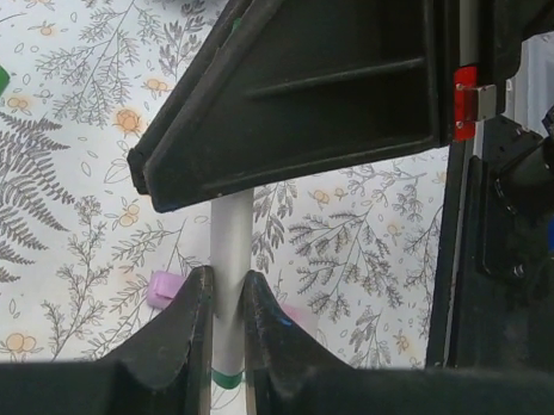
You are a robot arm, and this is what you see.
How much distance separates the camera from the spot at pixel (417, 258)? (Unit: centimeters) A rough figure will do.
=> 40 cm
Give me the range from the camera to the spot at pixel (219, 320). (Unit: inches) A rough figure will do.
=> 6 in
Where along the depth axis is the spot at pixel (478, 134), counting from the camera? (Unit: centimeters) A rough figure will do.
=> 51 cm
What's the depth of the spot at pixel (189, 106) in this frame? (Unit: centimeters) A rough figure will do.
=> 12 cm
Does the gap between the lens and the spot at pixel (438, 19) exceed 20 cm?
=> Nope
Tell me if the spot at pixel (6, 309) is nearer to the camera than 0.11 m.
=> Nope
